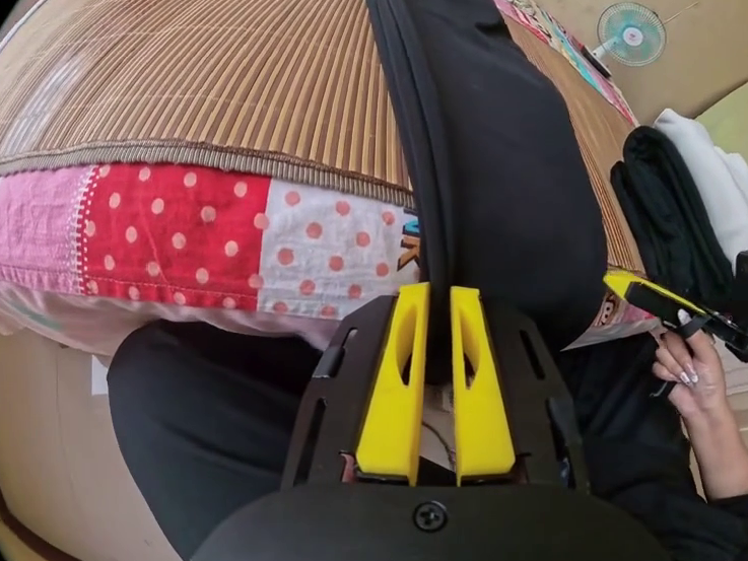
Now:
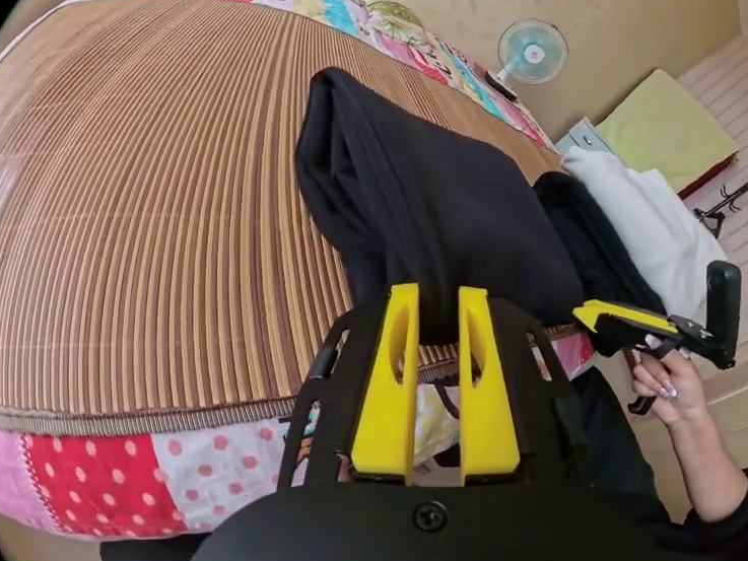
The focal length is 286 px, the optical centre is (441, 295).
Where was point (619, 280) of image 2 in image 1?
[695, 238]
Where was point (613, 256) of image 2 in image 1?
[693, 215]
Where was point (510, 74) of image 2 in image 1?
[607, 51]
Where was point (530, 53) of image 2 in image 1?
[629, 34]
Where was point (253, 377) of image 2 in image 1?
[390, 167]
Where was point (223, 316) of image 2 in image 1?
[371, 119]
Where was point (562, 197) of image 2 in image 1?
[653, 152]
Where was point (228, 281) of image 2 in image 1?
[378, 100]
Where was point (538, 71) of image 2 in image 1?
[635, 54]
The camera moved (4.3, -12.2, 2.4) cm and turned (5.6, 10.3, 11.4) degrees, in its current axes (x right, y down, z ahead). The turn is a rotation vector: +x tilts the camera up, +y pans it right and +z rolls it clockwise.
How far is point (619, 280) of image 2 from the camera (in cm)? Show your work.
Match in image 1: (695, 238)
Lens distortion: too large to triangulate
Depth by eye ≈ 50.5 cm
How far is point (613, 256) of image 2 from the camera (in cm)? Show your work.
Match in image 1: (693, 215)
Lens distortion: too large to triangulate
Depth by eye ≈ 49.7 cm
